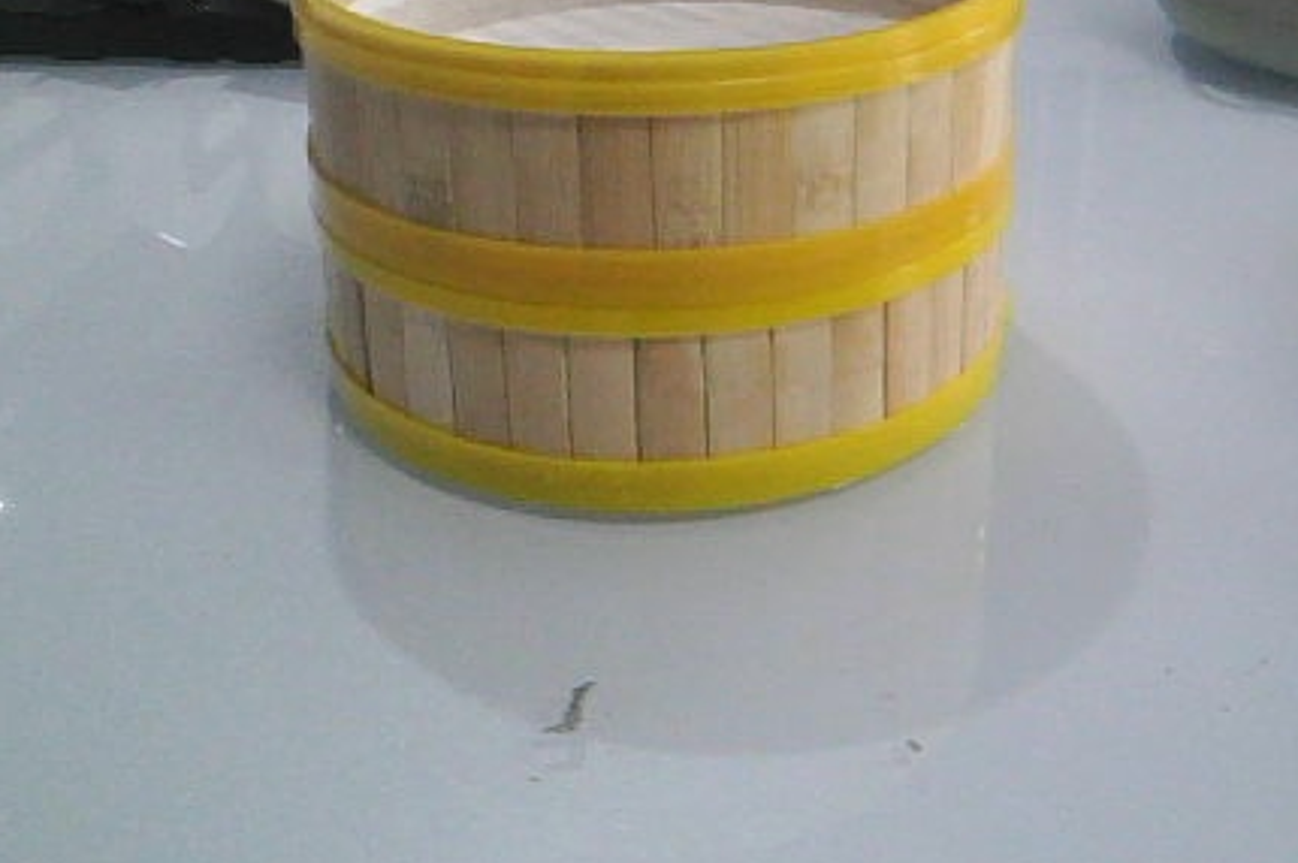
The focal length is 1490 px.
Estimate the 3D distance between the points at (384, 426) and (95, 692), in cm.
10.5
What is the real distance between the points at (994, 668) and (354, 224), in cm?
20.4
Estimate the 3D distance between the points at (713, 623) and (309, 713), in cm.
9.7
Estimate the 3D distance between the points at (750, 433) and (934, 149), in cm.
9.0
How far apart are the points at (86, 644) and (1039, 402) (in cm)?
27.4
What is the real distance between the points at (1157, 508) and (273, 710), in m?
0.23
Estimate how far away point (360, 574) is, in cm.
38.5
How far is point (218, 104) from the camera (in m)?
0.73
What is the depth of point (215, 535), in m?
0.40
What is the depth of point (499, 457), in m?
0.40
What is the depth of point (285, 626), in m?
0.37
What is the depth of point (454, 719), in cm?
33.6
